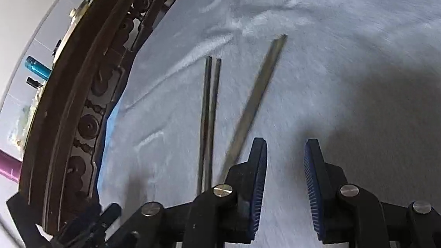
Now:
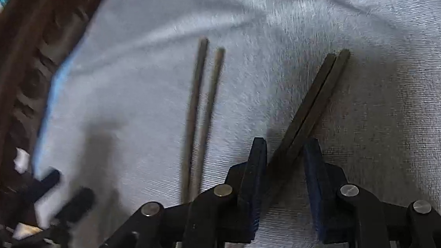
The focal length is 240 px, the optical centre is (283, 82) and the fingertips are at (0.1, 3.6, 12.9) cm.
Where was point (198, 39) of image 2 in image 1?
[205, 58]
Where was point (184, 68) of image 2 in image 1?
[199, 78]
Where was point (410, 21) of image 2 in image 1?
[322, 2]
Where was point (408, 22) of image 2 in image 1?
[321, 3]
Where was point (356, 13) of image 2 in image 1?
[289, 10]
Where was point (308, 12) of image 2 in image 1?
[263, 20]
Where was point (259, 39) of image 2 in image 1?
[239, 45]
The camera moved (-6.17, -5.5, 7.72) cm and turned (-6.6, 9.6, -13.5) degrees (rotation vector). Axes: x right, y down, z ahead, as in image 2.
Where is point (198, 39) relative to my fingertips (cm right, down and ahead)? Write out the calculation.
In image 1: (205, 58)
Lens distortion: small
With the camera's turn undone = (205, 58) rotated by (6.6, -9.6, 13.5) degrees = (168, 3)
Disparity in y = 3 - 39 = -36 px
Pixels from centre = 3 - 82 = -79 px
Depth = (focal length * move down - pixels from centre * move ahead) / disparity = (240 * (-5.5) - (-79) * 7.72) / (-36) = (-1320 - (-609.88)) / (-36) = -710.12 / (-36) = 19.7 cm
Right of the camera ≈ -7.4 cm
Down from the camera ≈ -3.7 cm
From the fingertips = (right, down, depth) - fingertips = (-7.4, -3.7, 19.7) - (0.1, 3.6, 12.9) = (-7.5, -7.3, 6.8) cm
Between the fingers? no
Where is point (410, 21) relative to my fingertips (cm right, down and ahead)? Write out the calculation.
In image 1: (322, 2)
Lens distortion: too large to triangulate
Depth ≈ 13.7 cm
Right of the camera ≈ 8.3 cm
Down from the camera ≈ -4.0 cm
From the fingertips = (right, down, depth) - fingertips = (8.3, -4.0, 13.7) - (0.1, 3.6, 12.9) = (8.2, -7.6, 0.8) cm
Between the fingers? no
